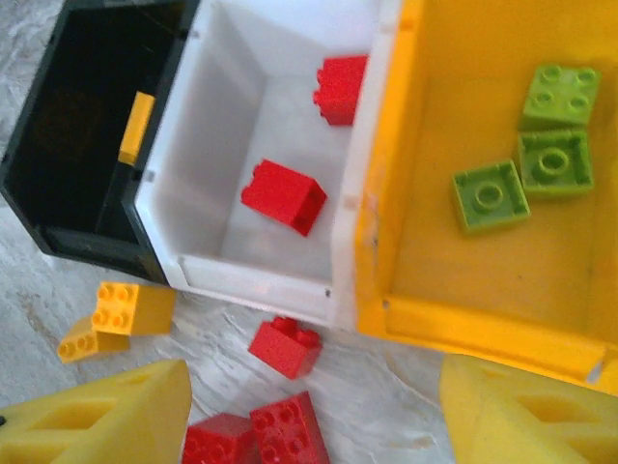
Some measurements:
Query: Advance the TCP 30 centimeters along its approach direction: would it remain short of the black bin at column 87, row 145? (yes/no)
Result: no
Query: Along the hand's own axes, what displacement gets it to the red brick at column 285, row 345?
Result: 1.4 centimeters left, 7.3 centimeters down, 9.2 centimeters forward
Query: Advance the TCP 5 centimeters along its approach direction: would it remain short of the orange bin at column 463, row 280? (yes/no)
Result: yes
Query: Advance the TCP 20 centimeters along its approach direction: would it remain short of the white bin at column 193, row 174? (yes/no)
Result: no
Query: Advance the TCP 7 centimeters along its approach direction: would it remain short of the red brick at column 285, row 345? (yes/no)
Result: yes
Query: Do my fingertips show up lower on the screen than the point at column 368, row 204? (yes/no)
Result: yes
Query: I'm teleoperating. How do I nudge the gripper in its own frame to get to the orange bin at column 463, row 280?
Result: 8.6 centimeters right, 4.3 centimeters down, 11.1 centimeters forward
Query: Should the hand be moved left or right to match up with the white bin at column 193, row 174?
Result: left
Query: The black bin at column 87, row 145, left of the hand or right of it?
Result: left
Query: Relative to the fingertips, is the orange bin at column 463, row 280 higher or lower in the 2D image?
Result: higher
